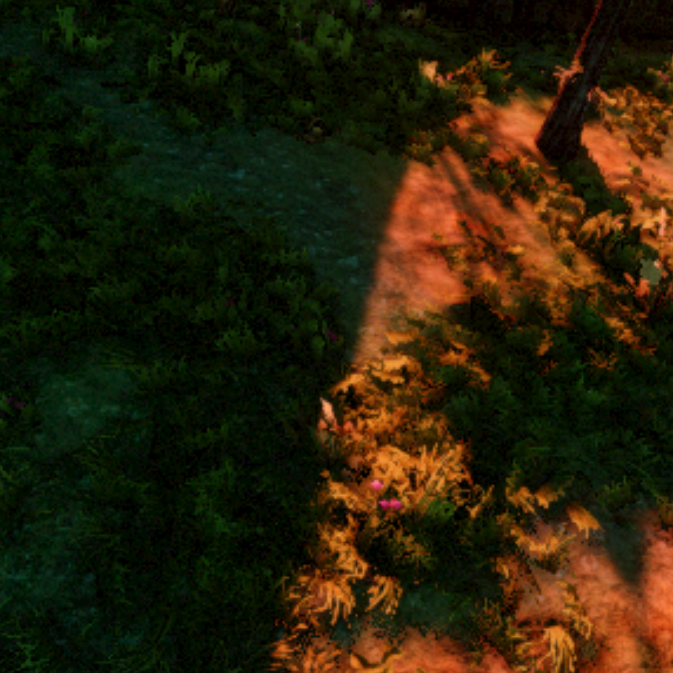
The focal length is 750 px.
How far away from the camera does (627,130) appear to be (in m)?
7.88

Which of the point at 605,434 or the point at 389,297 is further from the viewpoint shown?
the point at 389,297

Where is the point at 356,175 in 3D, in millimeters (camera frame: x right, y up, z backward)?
(200, 1372, -6333)

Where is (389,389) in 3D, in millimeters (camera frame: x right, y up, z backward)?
(357, -321, -4731)

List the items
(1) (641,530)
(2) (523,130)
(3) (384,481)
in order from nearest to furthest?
(3) (384,481) < (1) (641,530) < (2) (523,130)

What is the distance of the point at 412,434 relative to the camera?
4.46 metres

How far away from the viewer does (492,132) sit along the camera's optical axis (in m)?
7.22

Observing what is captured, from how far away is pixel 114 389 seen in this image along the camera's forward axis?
14.5 ft

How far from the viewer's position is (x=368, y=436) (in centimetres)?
449

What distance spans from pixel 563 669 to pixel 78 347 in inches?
125

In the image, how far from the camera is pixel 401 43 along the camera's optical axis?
8496 mm

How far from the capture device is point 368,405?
4610mm

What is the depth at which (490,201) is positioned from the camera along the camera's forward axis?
642 cm

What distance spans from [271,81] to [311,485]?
4.35m

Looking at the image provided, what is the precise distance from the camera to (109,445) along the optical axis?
420 cm

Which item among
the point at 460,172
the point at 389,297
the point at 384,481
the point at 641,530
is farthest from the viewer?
the point at 460,172

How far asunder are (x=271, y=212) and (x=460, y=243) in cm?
149

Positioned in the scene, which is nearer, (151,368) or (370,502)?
(370,502)

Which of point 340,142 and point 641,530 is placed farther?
point 340,142

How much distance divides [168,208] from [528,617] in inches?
141

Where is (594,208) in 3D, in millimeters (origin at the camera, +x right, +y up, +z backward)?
(2390, 1190, -6622)

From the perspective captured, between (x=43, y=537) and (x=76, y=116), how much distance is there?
3.88 meters

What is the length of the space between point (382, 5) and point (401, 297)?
529cm
